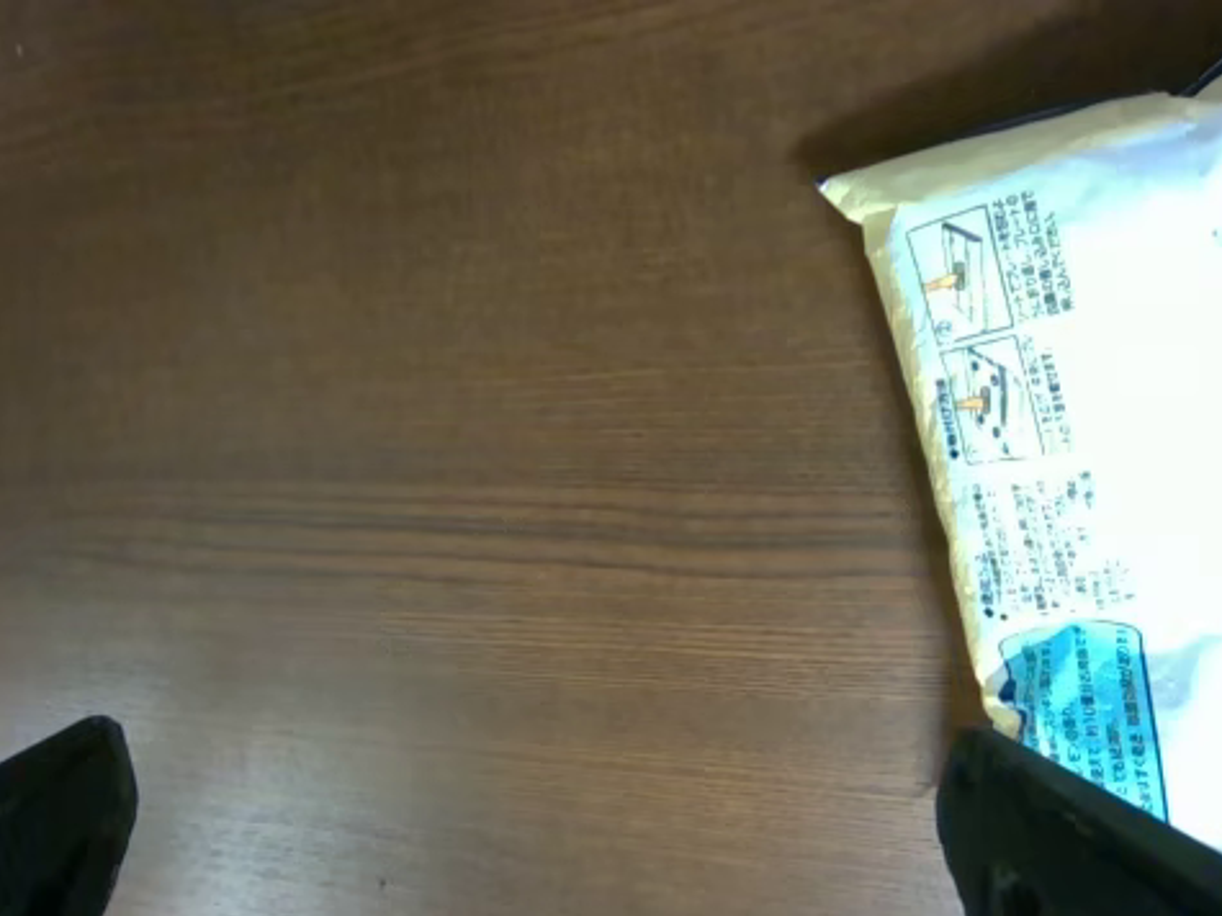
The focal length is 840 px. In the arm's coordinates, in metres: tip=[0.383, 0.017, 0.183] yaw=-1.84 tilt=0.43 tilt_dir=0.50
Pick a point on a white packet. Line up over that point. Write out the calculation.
White packet: at (1115, 245)
Where the gripper would land: (710, 497)
Offset right in the image ≈ 0.099 m
Offset up in the image ≈ 0.074 m
Image right, in the arm's axes = (cos(yaw), sin(yaw)) = (cos(-1.84), sin(-1.84)) = (-0.266, -0.964)
Image up, in the arm's axes = (-sin(yaw), cos(yaw)) = (0.964, -0.266)
Move = offset right * image right + offset up * image up = 0.099 * (-0.266, -0.964) + 0.074 * (0.964, -0.266) = (0.045, -0.115) m
New position = tip + move = (0.383, 0.017) + (0.045, -0.115) = (0.428, -0.098) m
Length of the move = sqrt(0.045^2 + (-0.115)^2) = 0.123 m
Lined up already (within 0.02 m)? 0.123 >= 0.02, so no
